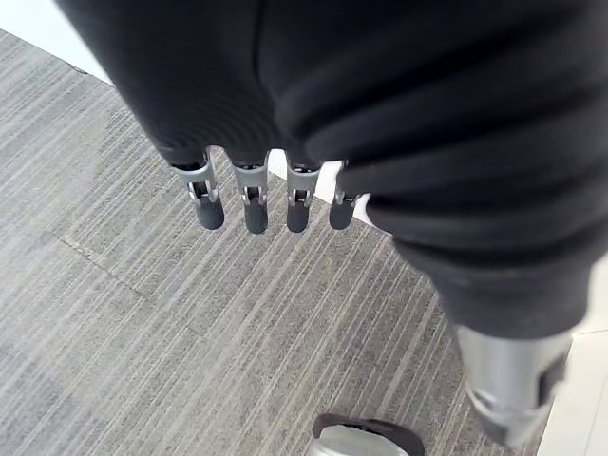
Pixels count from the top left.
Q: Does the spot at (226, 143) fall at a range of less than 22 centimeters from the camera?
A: Yes
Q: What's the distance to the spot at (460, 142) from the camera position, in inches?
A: Roughly 2.1 inches.
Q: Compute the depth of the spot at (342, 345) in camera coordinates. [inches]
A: Looks like 21.8 inches.
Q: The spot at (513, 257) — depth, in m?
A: 0.063 meters from the camera.
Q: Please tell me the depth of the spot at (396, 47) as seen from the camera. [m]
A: I'd say 0.045 meters.
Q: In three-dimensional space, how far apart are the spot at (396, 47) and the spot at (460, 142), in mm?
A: Just about 21 millimeters.
